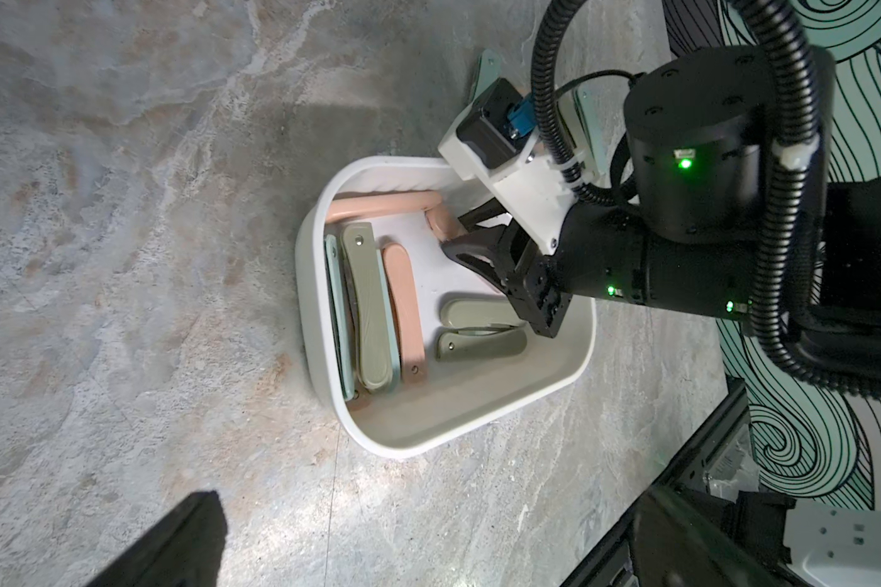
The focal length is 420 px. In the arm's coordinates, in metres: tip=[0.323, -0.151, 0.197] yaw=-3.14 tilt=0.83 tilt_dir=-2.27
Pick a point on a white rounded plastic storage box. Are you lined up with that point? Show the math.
White rounded plastic storage box: pixel (414, 416)
Going straight down, the gripper lands at: (238, 399)
Gap right in the picture ≈ 0.101 m
Gap up in the picture ≈ -0.015 m
Picture right, in the arm's axes = (cos(yaw), sin(yaw)) = (cos(-3.14), sin(-3.14)) = (-1.000, -0.002)
Picture up, in the arm's axes = (-sin(yaw), cos(yaw)) = (0.002, -1.000)
Move = gap right × picture right + gap up × picture up = 0.101 × (-1.000, -0.002) + (-0.015) × (0.002, -1.000) = (-0.101, 0.015) m
Goal = tip + move = (0.323, -0.151) + (-0.101, 0.015) = (0.222, -0.136) m
Length of the move = √((-0.101)² + 0.015²) = 0.102 m
Lined up (within 0.02 m)? 0.102 ≥ 0.02, so no
